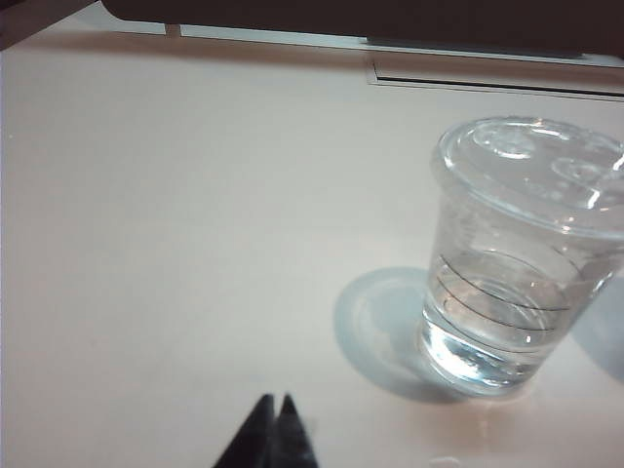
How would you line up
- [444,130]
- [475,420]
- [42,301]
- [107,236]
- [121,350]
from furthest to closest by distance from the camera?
[444,130]
[107,236]
[42,301]
[121,350]
[475,420]

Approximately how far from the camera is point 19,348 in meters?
0.246

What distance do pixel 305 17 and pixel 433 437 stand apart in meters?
0.653

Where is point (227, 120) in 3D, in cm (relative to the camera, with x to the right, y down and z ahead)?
(-10.3, -12.7, 49.1)

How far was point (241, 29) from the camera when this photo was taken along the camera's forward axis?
0.723 meters

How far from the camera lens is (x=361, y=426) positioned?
22.2 cm

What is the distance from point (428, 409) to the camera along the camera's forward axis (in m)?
0.231

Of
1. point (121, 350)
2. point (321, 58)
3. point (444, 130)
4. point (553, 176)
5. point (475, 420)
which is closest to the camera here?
point (553, 176)

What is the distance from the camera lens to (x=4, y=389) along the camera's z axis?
22.7cm

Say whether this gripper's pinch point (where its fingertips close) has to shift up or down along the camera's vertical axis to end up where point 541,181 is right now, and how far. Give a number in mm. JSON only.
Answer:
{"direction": "up", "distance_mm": 59}

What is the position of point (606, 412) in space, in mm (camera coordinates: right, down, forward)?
(152, 94, 235)

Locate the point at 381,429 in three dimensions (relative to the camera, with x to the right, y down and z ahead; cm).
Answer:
(3.1, 9.7, 22.1)

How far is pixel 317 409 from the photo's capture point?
0.746ft

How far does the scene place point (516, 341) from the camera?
20.9 cm

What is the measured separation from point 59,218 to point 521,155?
0.321 metres

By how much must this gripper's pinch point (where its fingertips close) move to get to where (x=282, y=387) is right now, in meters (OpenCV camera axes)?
(-0.011, 0.043, 0.142)

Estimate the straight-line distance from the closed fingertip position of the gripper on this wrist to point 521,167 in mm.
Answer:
142

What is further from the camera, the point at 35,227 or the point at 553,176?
the point at 35,227

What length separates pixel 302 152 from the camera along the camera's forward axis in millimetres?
443

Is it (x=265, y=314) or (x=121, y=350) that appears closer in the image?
(x=121, y=350)

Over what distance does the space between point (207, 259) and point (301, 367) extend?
0.361 feet

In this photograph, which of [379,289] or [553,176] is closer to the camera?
[553,176]

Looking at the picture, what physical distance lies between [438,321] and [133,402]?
0.160m

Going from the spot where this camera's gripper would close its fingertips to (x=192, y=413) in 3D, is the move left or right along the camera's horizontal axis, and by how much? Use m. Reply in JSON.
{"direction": "left", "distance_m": 0.055}

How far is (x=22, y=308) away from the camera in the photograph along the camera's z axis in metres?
0.268

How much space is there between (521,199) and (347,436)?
13.8 cm

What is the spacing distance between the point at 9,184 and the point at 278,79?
1.149 ft
